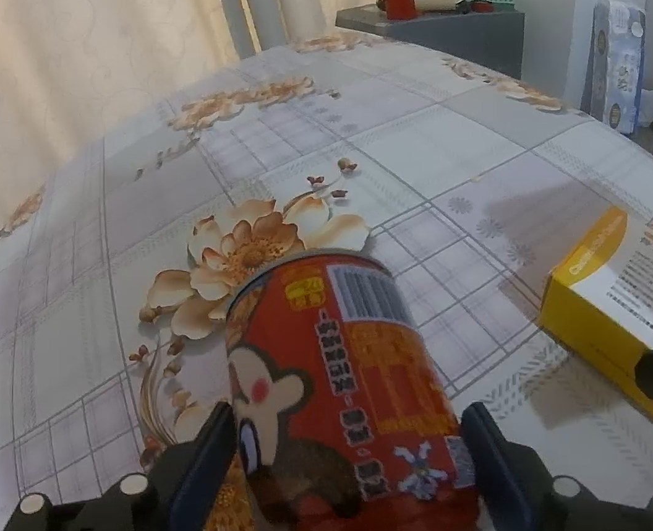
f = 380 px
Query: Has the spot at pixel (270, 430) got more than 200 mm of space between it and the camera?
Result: No
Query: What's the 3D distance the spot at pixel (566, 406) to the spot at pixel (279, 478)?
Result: 117 mm
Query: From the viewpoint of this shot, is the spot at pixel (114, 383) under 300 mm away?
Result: Yes
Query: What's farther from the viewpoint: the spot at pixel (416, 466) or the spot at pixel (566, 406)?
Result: The spot at pixel (566, 406)
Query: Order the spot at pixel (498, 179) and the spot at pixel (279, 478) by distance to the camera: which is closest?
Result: The spot at pixel (279, 478)
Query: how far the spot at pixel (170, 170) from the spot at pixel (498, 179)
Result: 258 mm
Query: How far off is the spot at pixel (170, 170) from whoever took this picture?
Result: 302 mm
